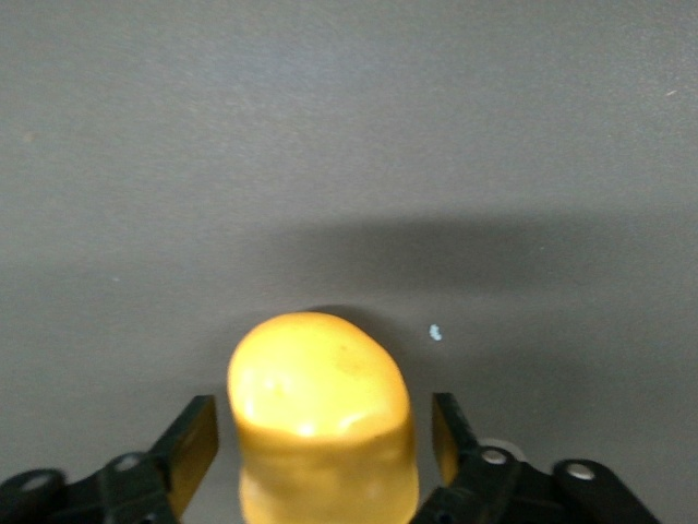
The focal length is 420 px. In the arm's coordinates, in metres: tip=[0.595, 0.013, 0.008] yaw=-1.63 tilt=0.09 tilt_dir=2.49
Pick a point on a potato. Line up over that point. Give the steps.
Potato: pixel (322, 408)
Spot straight below the gripper: (325, 426)
Error right in the picture ~ 0.004 m
Error up in the picture ~ 0.028 m
Picture right, in the arm's axes = (cos(yaw), sin(yaw)) = (cos(-1.63), sin(-1.63)) = (-0.059, -0.998)
Picture up, in the arm's axes = (-sin(yaw), cos(yaw)) = (0.998, -0.059)
Move = error right * picture right + error up * picture up = 0.004 * (-0.059, -0.998) + 0.028 * (0.998, -0.059) = (0.028, -0.006) m
Goal = tip + move = (0.595, 0.013) + (0.028, -0.006) = (0.623, 0.007) m
Length of the move = sqrt(0.028**2 + (-0.006)**2) = 0.029 m
Lined up before moving (within 0.02 m)? 0.029 >= 0.02, so no
